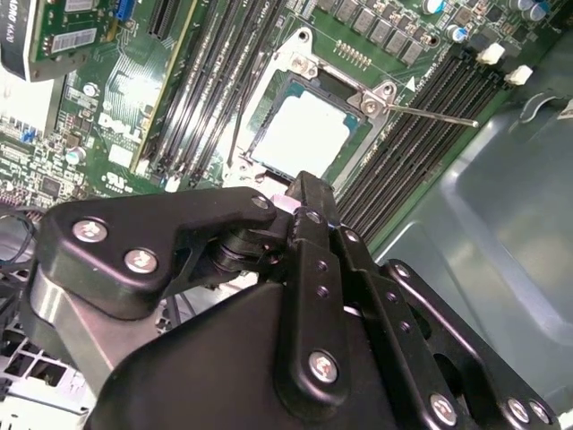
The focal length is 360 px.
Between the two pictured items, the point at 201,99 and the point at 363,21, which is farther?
the point at 201,99

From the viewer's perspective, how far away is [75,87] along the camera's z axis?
0.204 meters

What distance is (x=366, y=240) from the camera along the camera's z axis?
0.255 meters

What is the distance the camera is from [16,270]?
0.248 m

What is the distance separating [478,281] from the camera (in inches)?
6.78

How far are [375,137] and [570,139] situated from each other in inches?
3.76

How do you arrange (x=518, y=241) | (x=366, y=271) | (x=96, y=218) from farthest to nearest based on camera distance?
(x=518, y=241) > (x=366, y=271) > (x=96, y=218)

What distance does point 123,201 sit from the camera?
0.081m

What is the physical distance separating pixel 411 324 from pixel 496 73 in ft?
0.535

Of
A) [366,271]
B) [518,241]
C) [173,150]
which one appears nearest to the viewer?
[366,271]

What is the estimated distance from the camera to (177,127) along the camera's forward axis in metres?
0.213

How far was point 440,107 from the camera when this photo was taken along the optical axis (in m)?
0.207

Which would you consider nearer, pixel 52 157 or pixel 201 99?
pixel 201 99

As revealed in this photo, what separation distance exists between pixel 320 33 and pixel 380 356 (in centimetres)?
16.8

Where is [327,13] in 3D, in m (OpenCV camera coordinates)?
(0.022, -0.104, 0.183)

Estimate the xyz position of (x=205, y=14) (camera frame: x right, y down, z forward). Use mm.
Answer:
(-40, -100, 178)

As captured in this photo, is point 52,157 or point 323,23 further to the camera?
point 52,157

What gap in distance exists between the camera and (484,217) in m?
0.189

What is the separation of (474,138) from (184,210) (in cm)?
19.8

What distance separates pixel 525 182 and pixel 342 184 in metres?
0.101

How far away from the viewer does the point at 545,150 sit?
0.173m

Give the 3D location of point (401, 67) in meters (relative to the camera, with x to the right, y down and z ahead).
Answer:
(0.065, -0.081, 0.196)

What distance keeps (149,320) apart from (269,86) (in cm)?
16.3
